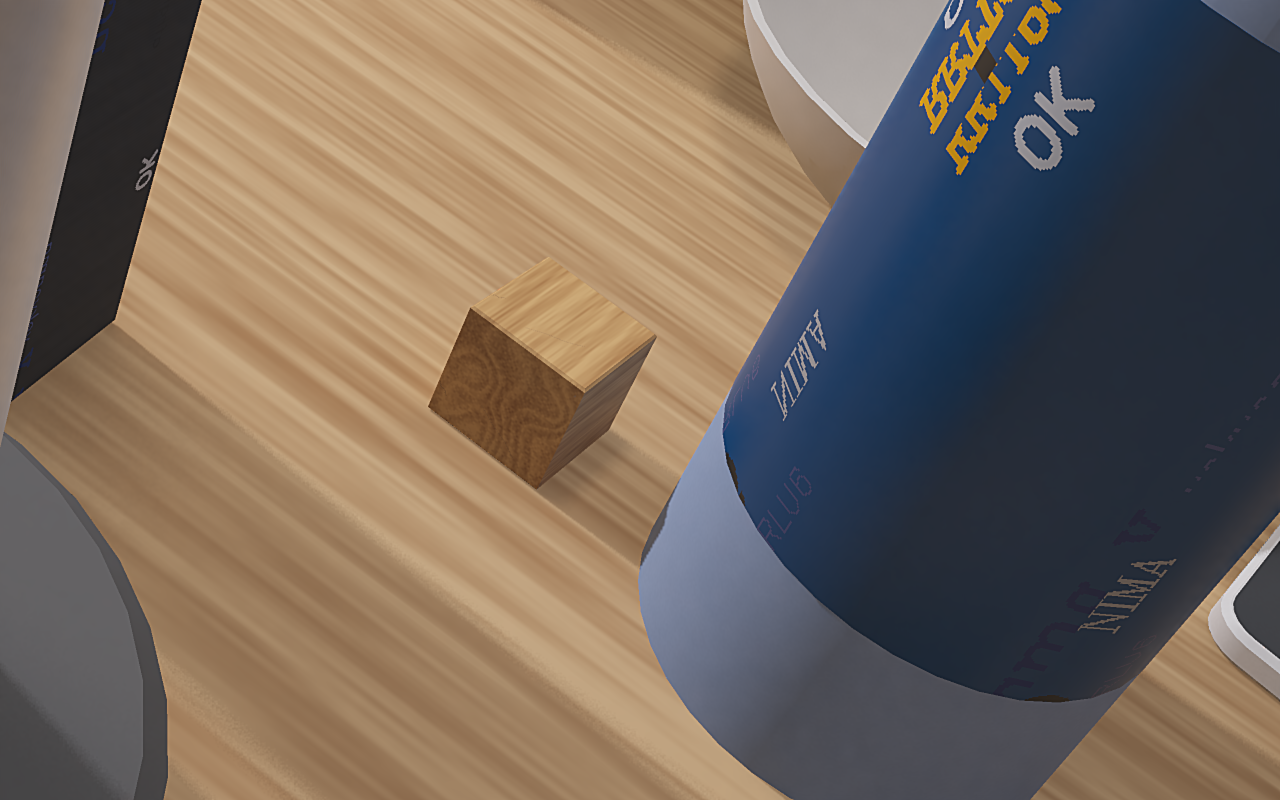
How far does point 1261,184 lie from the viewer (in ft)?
0.78

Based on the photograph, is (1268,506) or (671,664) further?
(671,664)

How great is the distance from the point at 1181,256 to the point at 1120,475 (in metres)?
0.04

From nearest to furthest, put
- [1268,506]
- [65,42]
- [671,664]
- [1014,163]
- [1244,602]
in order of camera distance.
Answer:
[65,42]
[1014,163]
[1268,506]
[671,664]
[1244,602]

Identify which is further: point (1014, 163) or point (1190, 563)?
point (1190, 563)

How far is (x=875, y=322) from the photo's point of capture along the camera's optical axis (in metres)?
0.28

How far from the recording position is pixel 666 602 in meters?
0.33

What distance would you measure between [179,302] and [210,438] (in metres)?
0.04

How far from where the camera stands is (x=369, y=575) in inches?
12.74

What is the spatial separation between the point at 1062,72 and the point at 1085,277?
2.8cm

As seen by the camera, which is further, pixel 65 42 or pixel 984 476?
pixel 984 476

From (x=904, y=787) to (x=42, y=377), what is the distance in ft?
0.55

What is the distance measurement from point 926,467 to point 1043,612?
0.03 meters

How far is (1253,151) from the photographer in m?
0.24

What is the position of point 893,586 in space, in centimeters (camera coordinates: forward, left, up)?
(29.2, -4.0, -2.9)

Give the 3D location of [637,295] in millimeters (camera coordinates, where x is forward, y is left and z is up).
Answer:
(414, 1, 23)

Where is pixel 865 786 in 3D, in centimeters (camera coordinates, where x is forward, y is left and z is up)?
(31.8, -3.8, -6.6)

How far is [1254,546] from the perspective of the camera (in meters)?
0.43

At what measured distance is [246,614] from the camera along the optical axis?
307 mm

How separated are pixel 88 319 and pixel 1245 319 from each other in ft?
0.65

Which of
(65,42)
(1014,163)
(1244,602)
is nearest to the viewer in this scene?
(65,42)

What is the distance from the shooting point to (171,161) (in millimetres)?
386

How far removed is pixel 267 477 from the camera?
331mm
